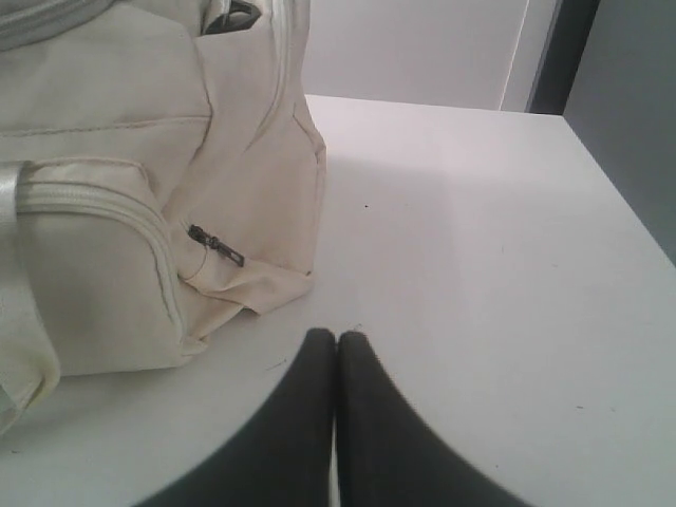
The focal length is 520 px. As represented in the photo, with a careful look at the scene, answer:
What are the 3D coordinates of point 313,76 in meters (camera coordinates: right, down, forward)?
(-0.050, -0.316, 1.056)

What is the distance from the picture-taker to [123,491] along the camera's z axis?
0.256 metres

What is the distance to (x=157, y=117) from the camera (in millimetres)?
234

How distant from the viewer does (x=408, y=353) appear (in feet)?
1.125

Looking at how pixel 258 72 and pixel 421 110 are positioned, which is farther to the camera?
pixel 421 110

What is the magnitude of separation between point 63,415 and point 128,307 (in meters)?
0.087

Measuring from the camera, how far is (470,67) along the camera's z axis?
1.016 m

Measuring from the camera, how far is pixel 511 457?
28.7cm

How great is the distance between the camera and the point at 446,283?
401mm

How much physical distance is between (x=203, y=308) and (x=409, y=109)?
17.27 inches

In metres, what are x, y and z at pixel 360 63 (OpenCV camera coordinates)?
(0.045, -0.335, 1.035)

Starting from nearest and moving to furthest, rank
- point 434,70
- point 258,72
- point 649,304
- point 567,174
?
point 258,72 < point 649,304 < point 567,174 < point 434,70

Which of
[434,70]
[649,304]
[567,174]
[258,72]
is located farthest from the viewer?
[434,70]

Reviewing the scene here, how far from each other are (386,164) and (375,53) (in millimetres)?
541

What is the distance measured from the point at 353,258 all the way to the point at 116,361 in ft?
0.647

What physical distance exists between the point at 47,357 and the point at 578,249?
398 millimetres

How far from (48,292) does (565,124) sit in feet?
2.057

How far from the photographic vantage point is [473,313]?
0.377 meters

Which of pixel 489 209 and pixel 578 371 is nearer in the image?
pixel 578 371

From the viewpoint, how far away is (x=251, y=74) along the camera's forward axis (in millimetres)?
271

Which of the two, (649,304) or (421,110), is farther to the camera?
(421,110)

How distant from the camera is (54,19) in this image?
0.710 feet

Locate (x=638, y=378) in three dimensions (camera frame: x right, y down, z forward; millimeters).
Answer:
(193, 93, 337)
